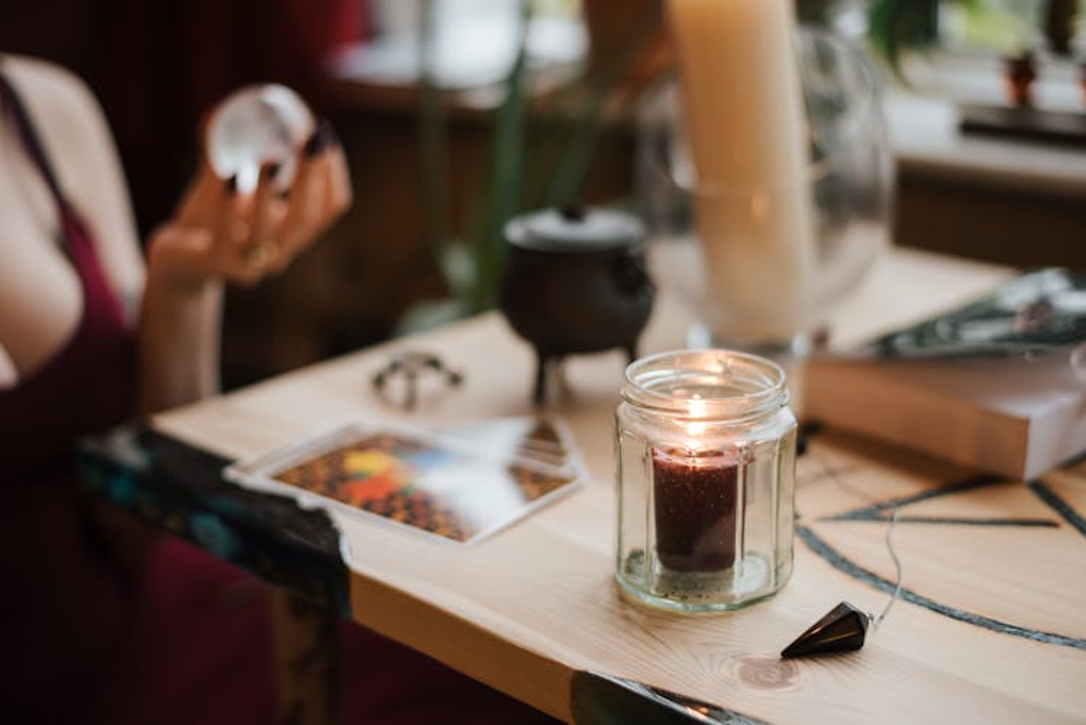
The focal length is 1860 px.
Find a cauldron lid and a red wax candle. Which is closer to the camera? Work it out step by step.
Cauldron lid: pixel (575, 230), depth ≈ 104.0 cm
Red wax candle: pixel (695, 508), depth ≈ 84.0 cm
Depths: 84.0 < 104.0
Answer: red wax candle
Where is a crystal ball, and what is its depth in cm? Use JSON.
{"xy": [258, 133], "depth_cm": 104.7}
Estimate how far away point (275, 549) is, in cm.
90.6
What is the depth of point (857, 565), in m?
0.87
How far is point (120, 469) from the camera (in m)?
1.00
